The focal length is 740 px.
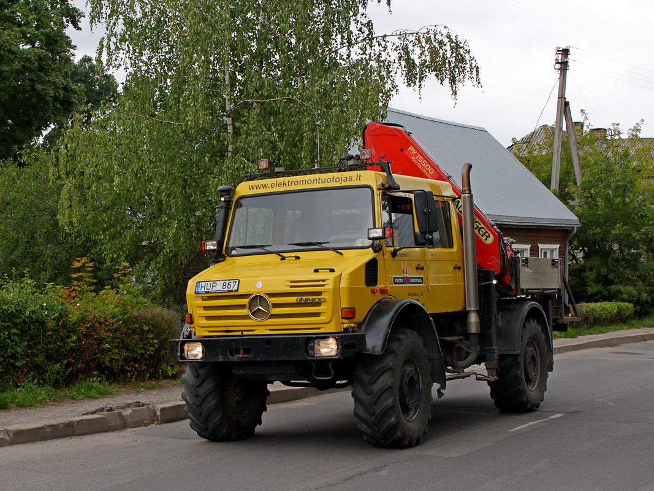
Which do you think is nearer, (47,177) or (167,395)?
(167,395)

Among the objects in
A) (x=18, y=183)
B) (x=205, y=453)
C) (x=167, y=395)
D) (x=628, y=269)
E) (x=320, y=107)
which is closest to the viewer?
(x=205, y=453)

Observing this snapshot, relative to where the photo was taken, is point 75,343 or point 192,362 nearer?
point 192,362

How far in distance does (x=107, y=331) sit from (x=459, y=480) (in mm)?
6343

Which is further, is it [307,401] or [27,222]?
[27,222]

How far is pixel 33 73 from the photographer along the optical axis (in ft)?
87.3

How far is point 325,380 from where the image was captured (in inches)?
283

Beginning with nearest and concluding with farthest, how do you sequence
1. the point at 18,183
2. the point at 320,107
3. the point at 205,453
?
the point at 205,453 < the point at 320,107 < the point at 18,183

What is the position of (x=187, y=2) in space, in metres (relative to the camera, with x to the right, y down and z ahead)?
(-2.92, -5.06, 15.50)

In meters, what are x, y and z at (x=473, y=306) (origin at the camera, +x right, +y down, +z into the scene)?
(1.70, 0.71, 8.66)

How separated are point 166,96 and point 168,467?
11.1m

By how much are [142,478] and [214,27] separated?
37.0 feet

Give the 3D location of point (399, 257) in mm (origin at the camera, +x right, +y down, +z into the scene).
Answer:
(744, 123, 7652)

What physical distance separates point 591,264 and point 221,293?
920 inches

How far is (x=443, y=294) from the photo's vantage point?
8388mm

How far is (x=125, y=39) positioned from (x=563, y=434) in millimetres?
12838

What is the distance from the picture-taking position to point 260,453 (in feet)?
23.8

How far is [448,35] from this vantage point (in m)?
18.3

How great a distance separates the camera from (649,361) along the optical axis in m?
15.9

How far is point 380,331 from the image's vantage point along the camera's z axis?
22.4 ft

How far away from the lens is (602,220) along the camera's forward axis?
2797cm

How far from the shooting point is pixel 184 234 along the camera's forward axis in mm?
15410

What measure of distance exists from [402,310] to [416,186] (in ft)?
5.47
